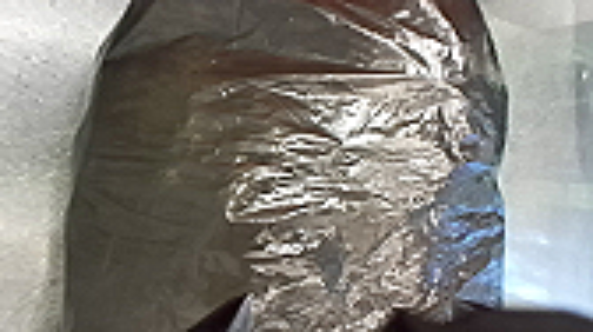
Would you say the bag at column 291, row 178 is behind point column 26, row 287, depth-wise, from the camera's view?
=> No
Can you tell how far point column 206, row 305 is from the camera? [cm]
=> 13.3 centimetres
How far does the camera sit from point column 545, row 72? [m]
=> 0.944 metres
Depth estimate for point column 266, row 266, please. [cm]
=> 13.4 centimetres
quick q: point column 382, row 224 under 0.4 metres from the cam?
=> Yes
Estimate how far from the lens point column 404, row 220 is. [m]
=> 0.158 metres
